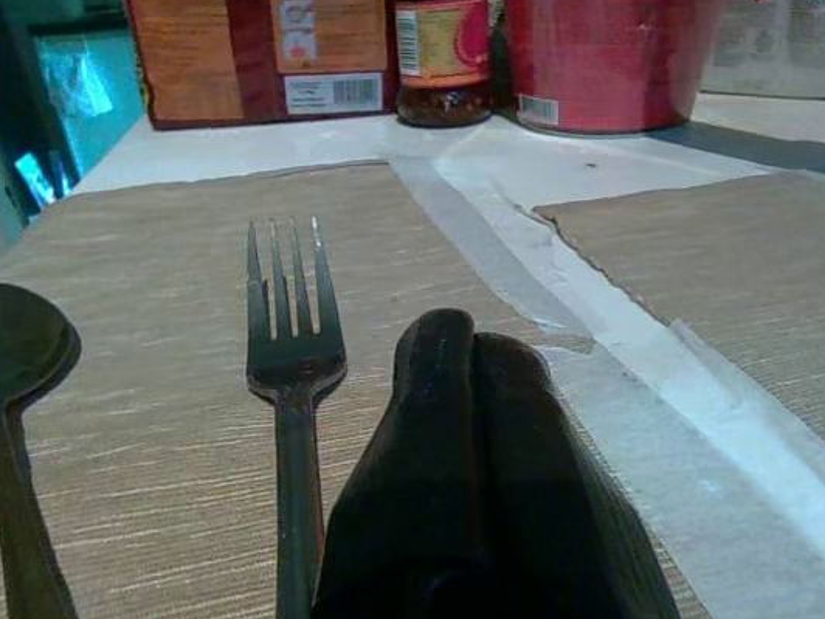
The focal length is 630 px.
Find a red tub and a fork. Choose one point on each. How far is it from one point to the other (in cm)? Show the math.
Red tub: at (611, 39), depth ≈ 32.1 cm
Fork: at (296, 362), depth ≈ 15.9 cm
Difference in the image plane ≈ 20.1 cm
Depth difference = 32.1 - 15.9 = 16.2 cm
Total distance = sqrt(difference in the image plane^2 + depth difference^2) = sqrt(20.1^2 + 16.2^2) = 25.8 cm
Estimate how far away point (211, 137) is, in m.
0.407
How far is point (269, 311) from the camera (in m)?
0.185
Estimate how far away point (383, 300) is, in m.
0.192
